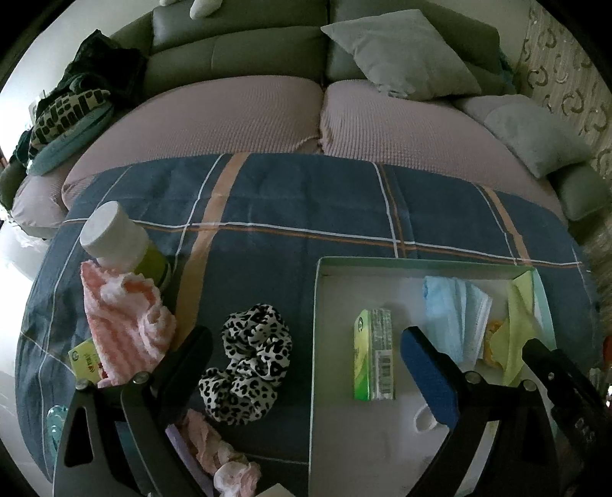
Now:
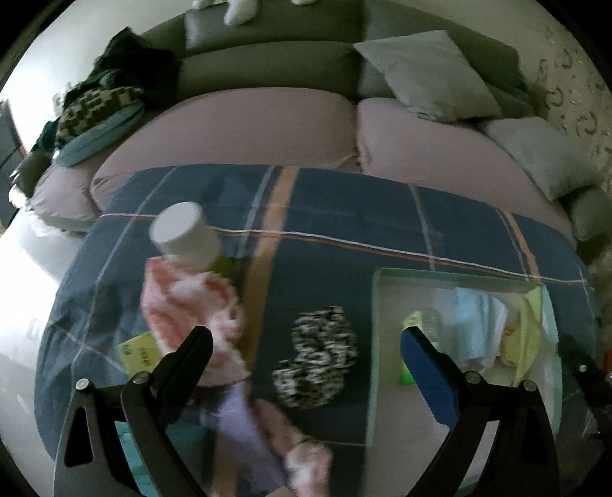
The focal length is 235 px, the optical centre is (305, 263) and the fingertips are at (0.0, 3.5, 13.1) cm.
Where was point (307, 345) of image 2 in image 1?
[235, 351]
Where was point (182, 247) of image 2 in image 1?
[104, 249]
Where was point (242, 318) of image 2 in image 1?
[163, 322]
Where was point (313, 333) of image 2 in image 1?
[240, 337]
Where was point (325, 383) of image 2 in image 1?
[252, 396]
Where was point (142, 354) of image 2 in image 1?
[87, 360]
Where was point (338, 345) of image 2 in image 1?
[269, 351]
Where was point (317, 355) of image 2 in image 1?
[245, 363]
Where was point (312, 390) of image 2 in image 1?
[240, 404]
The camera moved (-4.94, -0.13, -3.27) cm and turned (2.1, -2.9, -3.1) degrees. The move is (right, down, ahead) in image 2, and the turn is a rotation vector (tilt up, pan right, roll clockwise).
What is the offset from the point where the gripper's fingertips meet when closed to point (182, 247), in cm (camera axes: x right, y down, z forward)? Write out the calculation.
Same point in image 1: (104, 249)
Lens distortion: too large to triangulate
Depth ≈ 17.6 cm
Right of the camera ≈ -10.1 cm
Down from the camera ≈ -1.3 cm
Offset = (right, down, depth) − fingertips = (-10.1, -1.3, 17.6) − (0.0, 3.5, 13.1) = (-10.1, -4.8, 4.5) cm
Is that point where the fingertips would close? no
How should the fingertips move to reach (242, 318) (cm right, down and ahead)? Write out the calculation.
Same point in image 1: (163, 322)
Lens distortion: too large to triangulate
Depth ≈ 19.1 cm
Right of the camera ≈ -5.3 cm
Down from the camera ≈ 4.7 cm
Offset = (right, down, depth) − fingertips = (-5.3, 4.7, 19.1) − (0.0, 3.5, 13.1) = (-5.3, 1.2, 6.0) cm
Is that point where the fingertips would close? no
